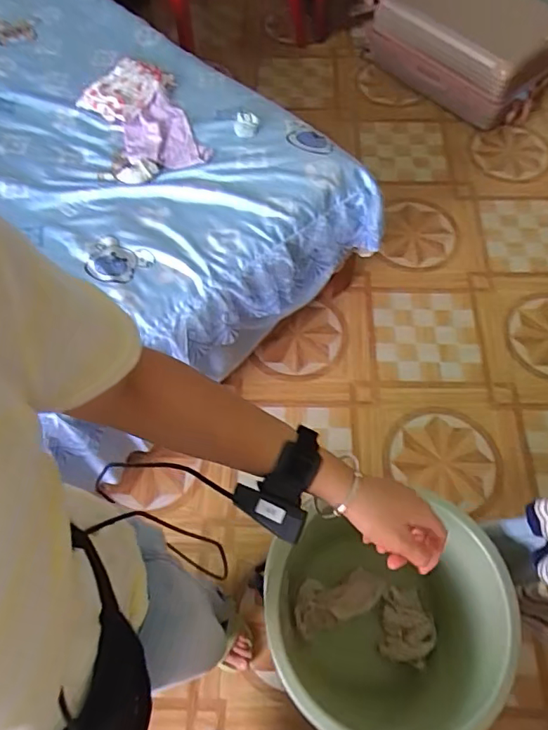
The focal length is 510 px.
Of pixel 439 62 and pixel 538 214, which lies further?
pixel 439 62

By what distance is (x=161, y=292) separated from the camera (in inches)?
45.36

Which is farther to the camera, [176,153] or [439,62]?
[439,62]

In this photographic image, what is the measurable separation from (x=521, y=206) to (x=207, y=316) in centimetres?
141.6

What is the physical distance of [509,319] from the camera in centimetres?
170.4

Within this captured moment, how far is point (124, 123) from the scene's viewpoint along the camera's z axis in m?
1.383

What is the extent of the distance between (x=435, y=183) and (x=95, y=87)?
50.17 inches

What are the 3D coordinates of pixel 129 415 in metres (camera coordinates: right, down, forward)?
(-0.118, 0.041, 0.418)

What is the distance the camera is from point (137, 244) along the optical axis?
3.929ft

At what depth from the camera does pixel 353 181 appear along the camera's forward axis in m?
1.293

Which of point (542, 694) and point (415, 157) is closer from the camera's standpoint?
point (542, 694)

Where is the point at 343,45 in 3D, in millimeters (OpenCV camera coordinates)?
(334, -1526, 2455)

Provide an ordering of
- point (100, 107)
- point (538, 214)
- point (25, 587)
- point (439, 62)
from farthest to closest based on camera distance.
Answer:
point (439, 62) > point (538, 214) > point (100, 107) > point (25, 587)

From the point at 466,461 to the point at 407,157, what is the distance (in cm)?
126.7

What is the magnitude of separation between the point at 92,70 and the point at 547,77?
1789 millimetres

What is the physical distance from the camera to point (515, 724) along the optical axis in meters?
1.192

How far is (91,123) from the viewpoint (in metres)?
1.418

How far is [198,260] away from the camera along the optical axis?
118.3cm

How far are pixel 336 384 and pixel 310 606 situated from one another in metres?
0.804

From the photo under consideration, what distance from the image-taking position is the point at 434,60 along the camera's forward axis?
6.967ft

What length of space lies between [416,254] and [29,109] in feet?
4.345

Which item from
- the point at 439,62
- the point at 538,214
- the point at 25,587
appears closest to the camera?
the point at 25,587

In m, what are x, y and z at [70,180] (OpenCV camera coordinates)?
(-0.520, -0.471, 1.313)
